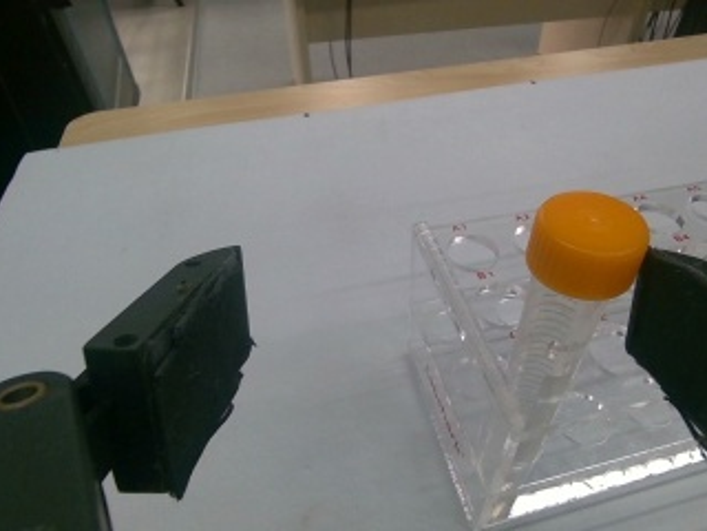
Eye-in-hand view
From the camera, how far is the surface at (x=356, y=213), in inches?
11.3 in

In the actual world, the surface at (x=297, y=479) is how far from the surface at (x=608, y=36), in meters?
1.863 m

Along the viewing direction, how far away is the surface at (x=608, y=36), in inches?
61.7 in

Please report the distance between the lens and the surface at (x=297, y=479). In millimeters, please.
176 mm

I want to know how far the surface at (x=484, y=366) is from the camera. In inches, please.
4.9 in

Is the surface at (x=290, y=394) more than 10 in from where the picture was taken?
No

